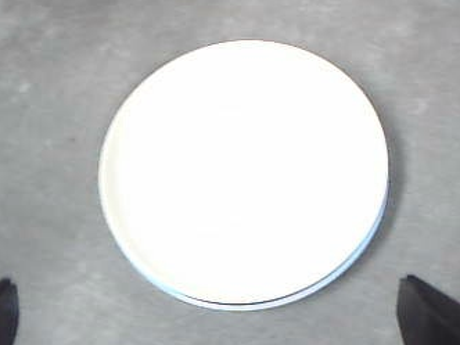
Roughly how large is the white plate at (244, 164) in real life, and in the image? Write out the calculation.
Physical size ≈ 20.9 cm
Edges: (99, 174), (387, 174)
Apparent size = 387 − 99 = 288 px
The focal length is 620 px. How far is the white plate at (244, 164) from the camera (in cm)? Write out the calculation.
Distance from the camera = focal length × physical size / apparent size = 620 × 20.9 / 288 = 45.0 cm
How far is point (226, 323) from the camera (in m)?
0.415
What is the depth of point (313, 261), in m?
0.414
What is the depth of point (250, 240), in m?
0.438
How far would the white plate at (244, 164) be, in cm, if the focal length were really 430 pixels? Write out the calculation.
Distance from the camera = focal length × physical size / apparent size = 430 × 20.9 / 288 = 31.2 cm
